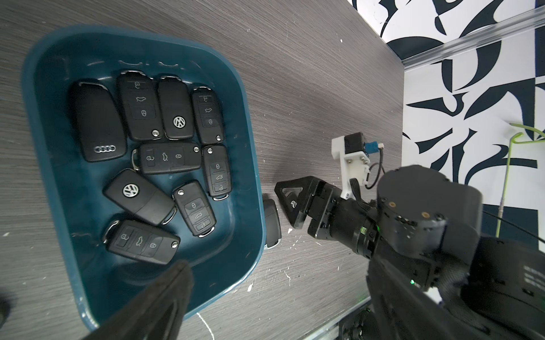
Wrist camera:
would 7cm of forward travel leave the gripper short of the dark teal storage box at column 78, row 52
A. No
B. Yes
B
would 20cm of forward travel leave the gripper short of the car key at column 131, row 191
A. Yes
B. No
B
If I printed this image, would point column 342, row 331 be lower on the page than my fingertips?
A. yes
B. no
A
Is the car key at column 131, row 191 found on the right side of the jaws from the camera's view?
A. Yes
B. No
B
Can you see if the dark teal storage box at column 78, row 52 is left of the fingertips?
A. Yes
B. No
A
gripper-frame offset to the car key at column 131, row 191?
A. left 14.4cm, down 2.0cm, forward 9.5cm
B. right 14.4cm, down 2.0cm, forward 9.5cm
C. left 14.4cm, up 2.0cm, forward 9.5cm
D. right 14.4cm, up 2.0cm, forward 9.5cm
A
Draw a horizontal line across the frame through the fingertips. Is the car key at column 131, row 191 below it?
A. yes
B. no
B
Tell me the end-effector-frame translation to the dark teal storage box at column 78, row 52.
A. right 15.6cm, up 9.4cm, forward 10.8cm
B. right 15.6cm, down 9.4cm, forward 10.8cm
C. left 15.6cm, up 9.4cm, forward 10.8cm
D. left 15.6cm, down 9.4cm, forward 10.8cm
C
